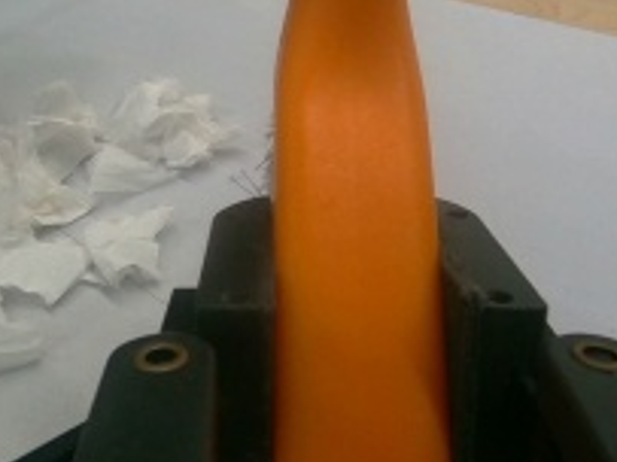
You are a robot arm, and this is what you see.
Input: Which sits further from the lens, the point at x=332, y=275 or the point at x=162, y=241?
Output: point at x=162, y=241
Input: What's the distance to the point at x=126, y=299 from the camera position, in cm? Round it. Digits only.
Output: 26
Input: Tell me how far it is between the point at x=536, y=135 and the point at x=126, y=299. Measure in cm. Round it. Digits only.
Output: 21
Input: Give me the range from the camera to the point at x=536, y=135. Measure in cm. Round it. Digits only.
Output: 32
